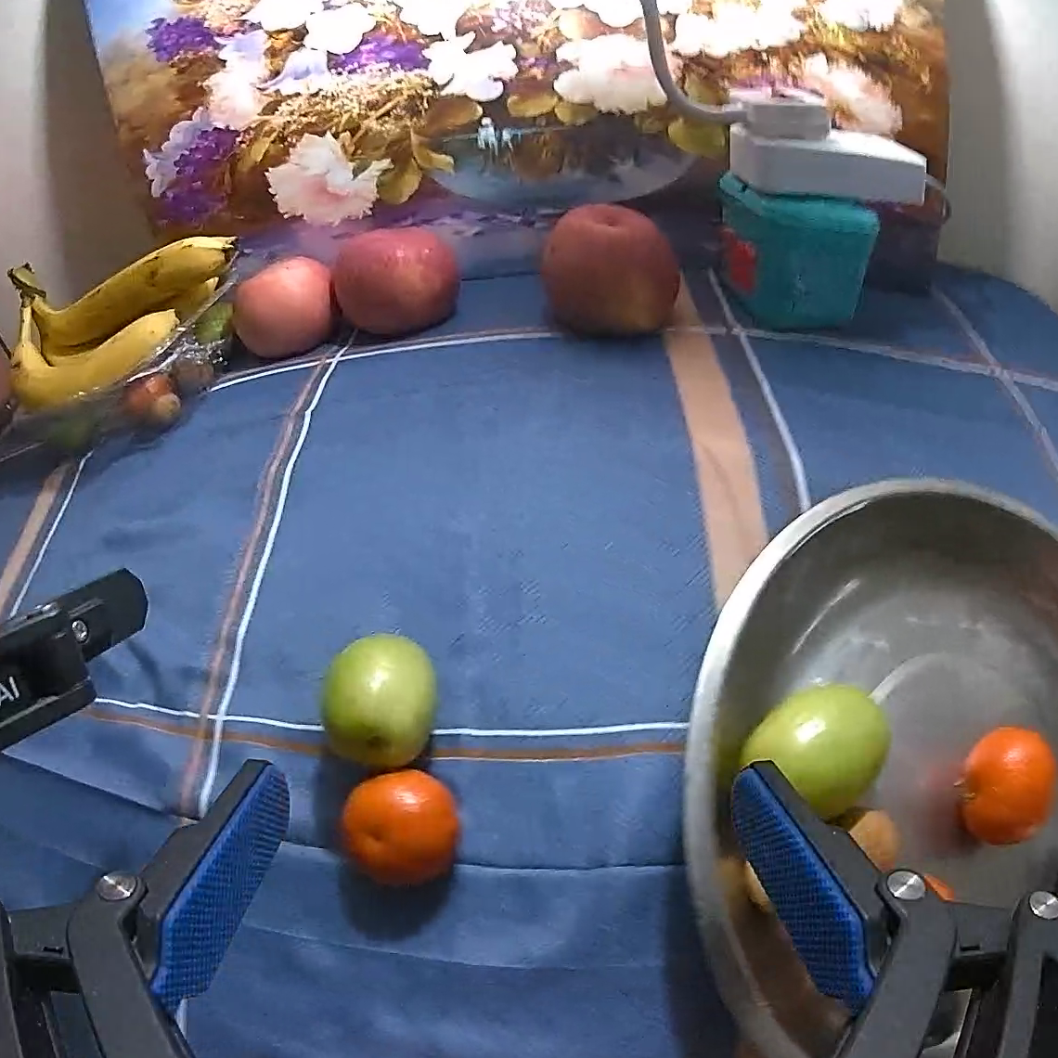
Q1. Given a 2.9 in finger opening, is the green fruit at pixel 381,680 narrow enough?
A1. Yes

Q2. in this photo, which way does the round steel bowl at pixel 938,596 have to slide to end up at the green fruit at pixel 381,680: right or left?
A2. Left

